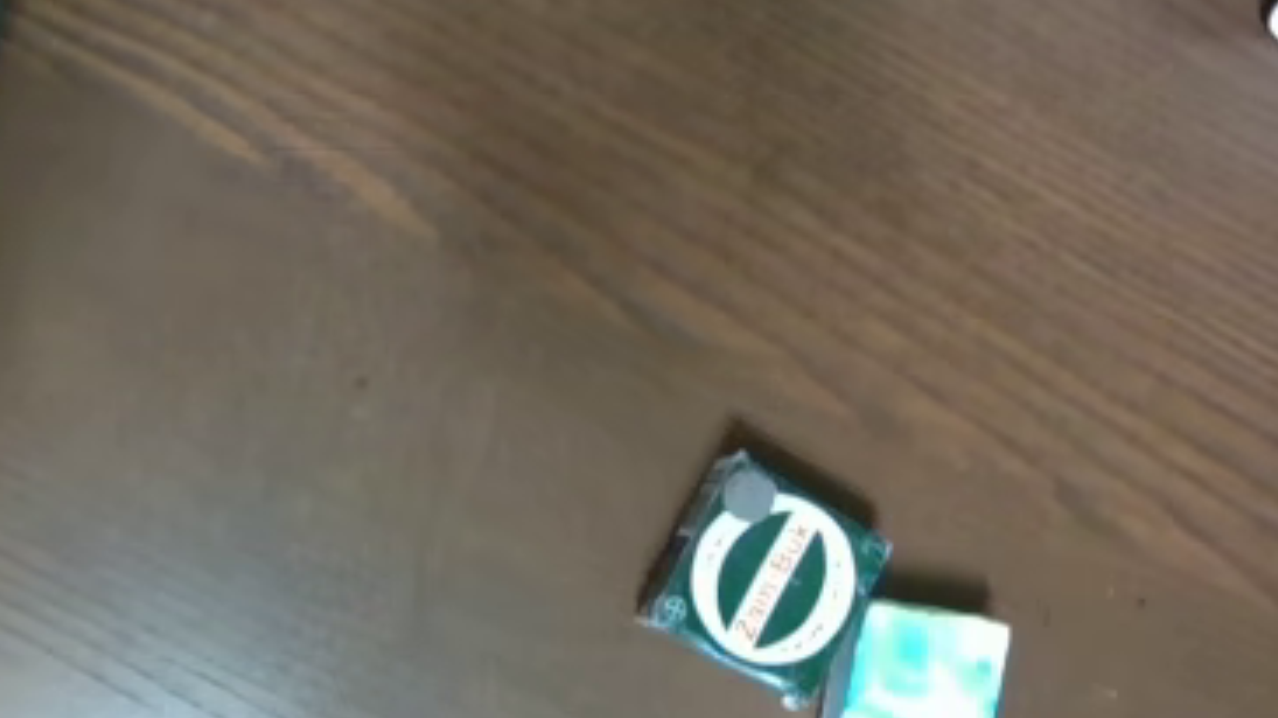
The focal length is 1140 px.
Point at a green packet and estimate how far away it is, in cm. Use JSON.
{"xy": [768, 569], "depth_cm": 37.7}
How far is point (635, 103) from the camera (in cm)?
39.9
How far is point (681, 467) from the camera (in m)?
0.399
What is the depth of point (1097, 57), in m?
0.419
